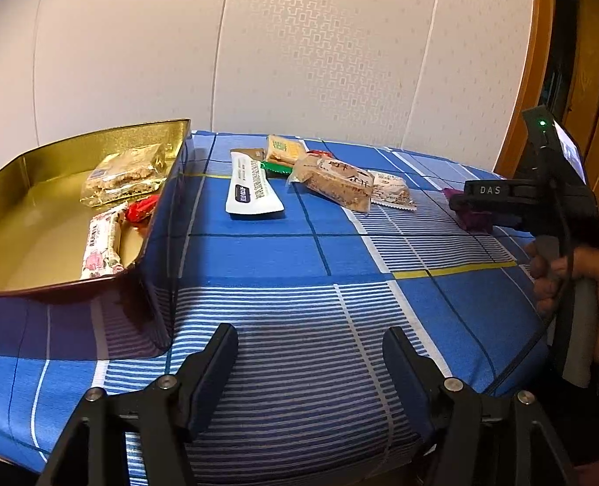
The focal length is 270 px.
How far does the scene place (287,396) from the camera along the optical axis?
0.102 m

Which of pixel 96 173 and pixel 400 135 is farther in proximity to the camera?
pixel 400 135

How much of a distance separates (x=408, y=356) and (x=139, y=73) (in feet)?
1.688

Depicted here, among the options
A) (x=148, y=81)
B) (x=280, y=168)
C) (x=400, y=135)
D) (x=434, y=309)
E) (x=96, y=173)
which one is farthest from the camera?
(x=400, y=135)

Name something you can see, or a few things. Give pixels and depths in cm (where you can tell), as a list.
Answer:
- clear cracker packet [126, 175]
- brown pastry packet [338, 180]: 23.5 cm
- gold tin box [106, 140]: 25.5 cm
- pink-and-white bar [102, 245]: 13.1 cm
- white printed packet [390, 191]: 26.5 cm
- white bar packet [253, 189]: 23.1 cm

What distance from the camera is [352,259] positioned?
0.601 ft

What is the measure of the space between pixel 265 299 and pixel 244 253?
0.134 ft

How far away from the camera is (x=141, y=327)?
0.094 meters

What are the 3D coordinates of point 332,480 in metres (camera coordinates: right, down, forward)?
(0.014, 0.103, 0.083)

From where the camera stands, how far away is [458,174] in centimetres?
42.1

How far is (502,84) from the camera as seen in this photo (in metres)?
0.452

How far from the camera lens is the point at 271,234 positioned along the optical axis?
7.69 inches

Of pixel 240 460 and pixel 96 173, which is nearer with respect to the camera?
pixel 240 460

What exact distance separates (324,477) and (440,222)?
0.249 meters

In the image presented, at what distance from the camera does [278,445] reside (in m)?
0.084

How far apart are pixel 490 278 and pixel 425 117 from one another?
0.445 metres

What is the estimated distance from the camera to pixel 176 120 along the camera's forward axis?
27.2 centimetres

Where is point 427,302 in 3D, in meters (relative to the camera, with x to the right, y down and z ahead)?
(0.083, 0.038, 0.157)
